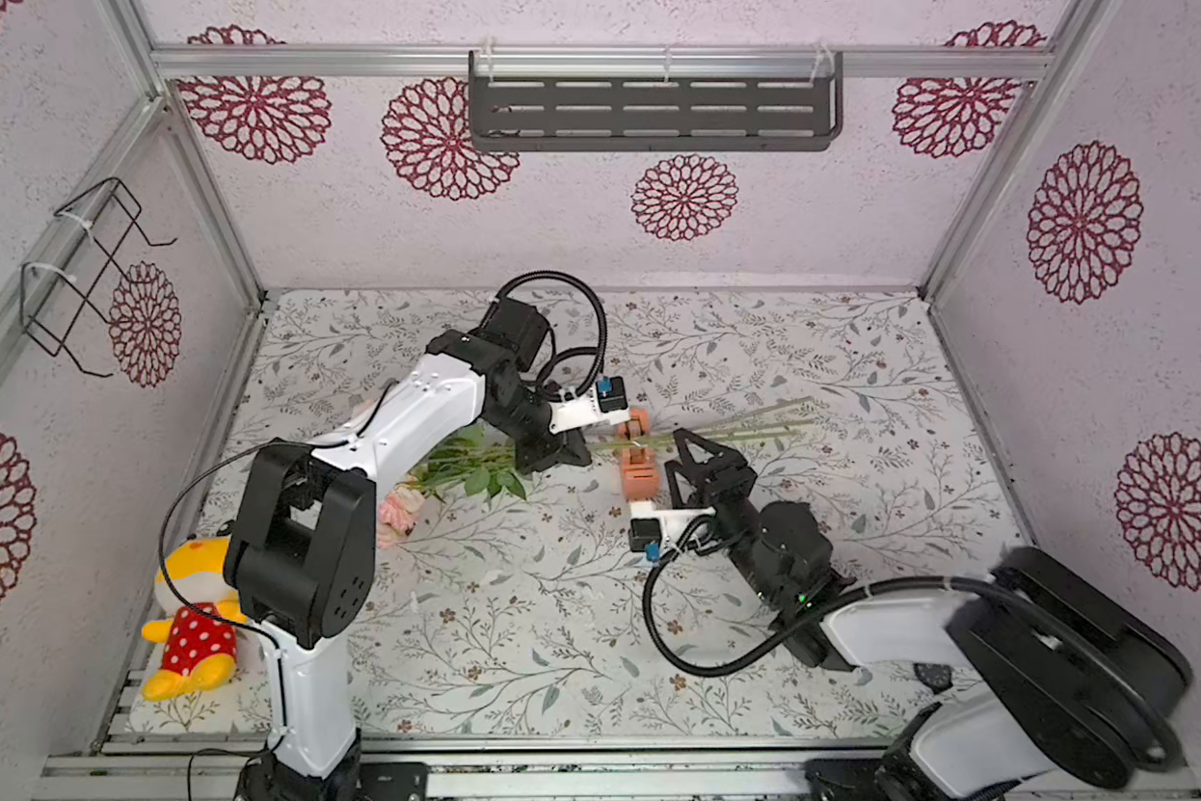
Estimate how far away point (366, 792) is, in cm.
75.5
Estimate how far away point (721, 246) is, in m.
1.23
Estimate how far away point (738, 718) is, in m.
0.81
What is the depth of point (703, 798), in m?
0.77
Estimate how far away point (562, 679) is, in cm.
83.7
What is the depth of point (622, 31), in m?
0.93
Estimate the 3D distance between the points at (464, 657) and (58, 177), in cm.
71.5
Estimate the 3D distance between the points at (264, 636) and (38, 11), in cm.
70.9
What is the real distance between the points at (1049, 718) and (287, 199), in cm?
111.0
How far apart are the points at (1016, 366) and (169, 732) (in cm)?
123.4
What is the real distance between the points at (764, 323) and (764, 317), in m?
0.01
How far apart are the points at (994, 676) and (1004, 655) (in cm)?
6.7
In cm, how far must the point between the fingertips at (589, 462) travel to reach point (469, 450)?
14.8
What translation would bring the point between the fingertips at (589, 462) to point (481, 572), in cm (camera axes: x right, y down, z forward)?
-13.8, 14.7, 3.8
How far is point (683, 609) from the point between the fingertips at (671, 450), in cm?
20.6
